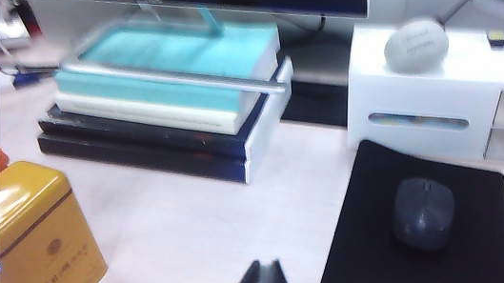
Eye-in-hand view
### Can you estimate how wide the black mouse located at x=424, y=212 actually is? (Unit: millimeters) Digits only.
59

